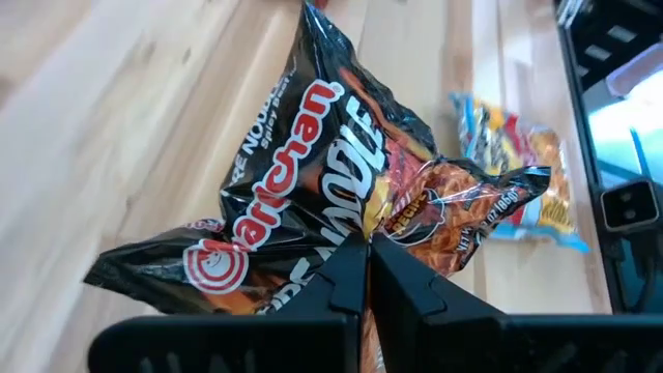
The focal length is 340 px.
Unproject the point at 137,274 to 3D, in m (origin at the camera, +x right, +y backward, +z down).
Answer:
(-0.068, -0.114, 0.029)

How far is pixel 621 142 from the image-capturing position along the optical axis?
203.5 centimetres

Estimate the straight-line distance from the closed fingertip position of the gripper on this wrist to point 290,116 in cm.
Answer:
5.0

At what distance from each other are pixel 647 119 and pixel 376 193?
3.023m

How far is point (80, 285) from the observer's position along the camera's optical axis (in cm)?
18.9

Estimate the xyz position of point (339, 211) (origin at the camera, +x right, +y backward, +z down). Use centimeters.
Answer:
(0.1, -10.4, 0.7)

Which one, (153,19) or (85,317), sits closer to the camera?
(85,317)

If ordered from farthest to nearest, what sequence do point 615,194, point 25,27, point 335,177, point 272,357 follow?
point 615,194 > point 25,27 > point 335,177 > point 272,357

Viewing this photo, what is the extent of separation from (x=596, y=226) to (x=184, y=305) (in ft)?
1.250

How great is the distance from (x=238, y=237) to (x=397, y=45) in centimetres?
31.8

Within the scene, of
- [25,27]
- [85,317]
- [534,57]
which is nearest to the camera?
[85,317]

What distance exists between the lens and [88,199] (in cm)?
20.8

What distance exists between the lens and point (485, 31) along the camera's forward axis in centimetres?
42.2

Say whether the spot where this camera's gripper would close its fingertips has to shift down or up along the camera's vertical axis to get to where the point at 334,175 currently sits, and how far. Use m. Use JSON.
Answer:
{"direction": "up", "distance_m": 0.023}

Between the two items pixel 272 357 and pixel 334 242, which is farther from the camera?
pixel 334 242

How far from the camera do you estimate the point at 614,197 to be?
1.055 feet

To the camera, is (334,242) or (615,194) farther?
(615,194)

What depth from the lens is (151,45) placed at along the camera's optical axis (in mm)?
268

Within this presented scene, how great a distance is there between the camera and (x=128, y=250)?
117 mm

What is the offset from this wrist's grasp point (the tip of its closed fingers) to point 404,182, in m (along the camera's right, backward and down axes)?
(0.013, -0.001, -0.021)

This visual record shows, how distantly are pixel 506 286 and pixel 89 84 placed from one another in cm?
35.5

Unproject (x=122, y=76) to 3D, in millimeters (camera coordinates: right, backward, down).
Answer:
(-159, -250, -85)

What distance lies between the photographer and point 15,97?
0.723 feet

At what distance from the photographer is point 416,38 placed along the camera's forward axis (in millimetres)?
373

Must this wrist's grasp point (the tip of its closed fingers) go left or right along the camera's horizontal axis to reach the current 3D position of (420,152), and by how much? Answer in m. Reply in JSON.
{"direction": "right", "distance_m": 0.021}

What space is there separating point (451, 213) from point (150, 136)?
0.706 ft
